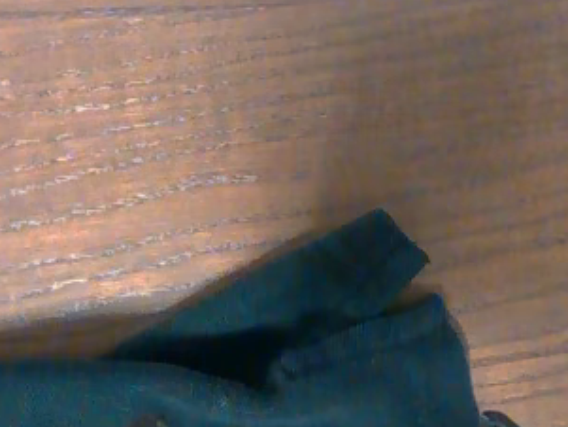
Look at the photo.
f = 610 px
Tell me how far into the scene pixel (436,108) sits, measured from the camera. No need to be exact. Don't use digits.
Seven inches

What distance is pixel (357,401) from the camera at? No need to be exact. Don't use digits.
Six inches

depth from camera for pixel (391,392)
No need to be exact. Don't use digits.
Six inches

